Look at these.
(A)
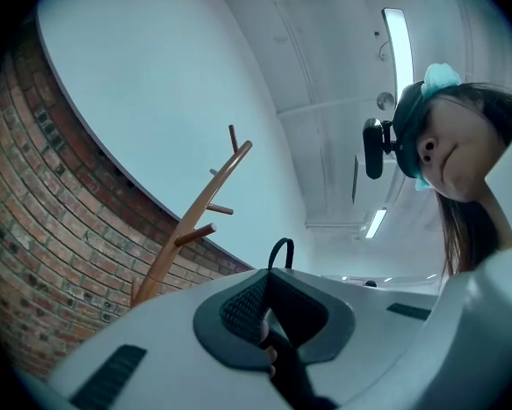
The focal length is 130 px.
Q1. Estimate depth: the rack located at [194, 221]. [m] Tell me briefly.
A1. Maybe 0.29 meters.

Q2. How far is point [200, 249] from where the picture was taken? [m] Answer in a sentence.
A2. Its depth is about 0.80 meters.

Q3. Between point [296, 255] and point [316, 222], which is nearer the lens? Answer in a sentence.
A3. Pretty sure it's point [296, 255].

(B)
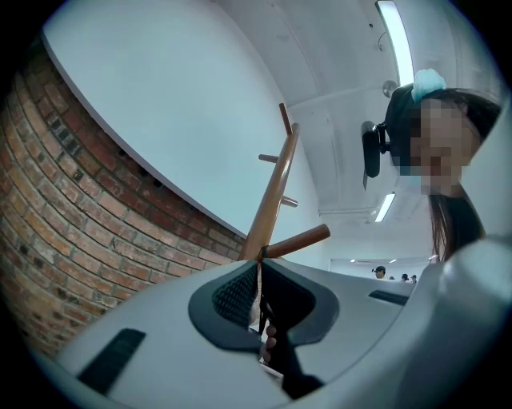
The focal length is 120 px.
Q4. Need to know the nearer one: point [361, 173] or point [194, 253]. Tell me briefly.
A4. Point [194, 253], by the look of it.

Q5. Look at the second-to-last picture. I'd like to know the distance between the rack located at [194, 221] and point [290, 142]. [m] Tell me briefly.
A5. Around 1.90 meters.

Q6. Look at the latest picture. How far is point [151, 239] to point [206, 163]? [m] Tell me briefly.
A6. Just about 0.40 meters.

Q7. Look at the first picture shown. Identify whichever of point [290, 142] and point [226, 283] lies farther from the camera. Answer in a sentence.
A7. Point [290, 142] is more distant.

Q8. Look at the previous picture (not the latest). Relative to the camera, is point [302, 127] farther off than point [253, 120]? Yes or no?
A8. Yes

